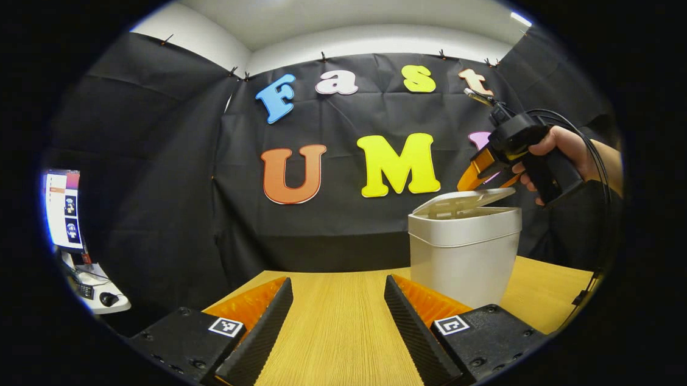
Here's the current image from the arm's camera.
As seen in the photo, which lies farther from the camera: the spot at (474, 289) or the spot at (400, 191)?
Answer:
spot at (400, 191)
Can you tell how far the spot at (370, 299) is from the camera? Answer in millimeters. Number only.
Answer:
471
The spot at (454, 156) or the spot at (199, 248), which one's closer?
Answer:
spot at (199, 248)
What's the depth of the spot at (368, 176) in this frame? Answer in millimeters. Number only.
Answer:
801
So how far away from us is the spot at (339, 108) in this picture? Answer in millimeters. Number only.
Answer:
846
